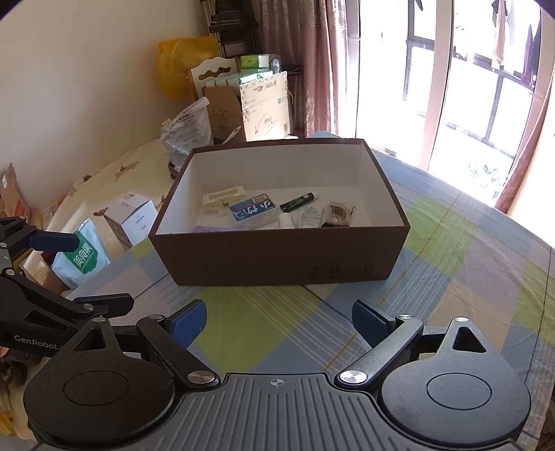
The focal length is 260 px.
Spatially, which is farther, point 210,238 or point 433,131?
point 433,131

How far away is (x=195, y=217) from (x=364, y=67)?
1.745m

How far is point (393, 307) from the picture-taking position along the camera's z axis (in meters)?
0.350

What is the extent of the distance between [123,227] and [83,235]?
0.132m

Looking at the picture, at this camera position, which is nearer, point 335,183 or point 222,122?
point 335,183

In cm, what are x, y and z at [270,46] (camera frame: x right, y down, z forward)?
(-4.1, -150.2, 159.8)

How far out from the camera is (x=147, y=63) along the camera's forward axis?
1.218m

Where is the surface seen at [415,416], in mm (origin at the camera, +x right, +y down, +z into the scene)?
(30, 38, 40)

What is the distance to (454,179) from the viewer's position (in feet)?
4.820

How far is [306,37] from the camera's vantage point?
1.210 m

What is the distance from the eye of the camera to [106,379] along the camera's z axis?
4.9cm

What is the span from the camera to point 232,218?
0.500 m

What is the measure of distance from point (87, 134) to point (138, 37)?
69.0 cm

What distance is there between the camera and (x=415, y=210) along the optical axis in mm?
489

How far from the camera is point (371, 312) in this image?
0.107 m

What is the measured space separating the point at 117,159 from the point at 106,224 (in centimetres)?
77.5

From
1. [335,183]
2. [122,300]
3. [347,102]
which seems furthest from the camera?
[347,102]
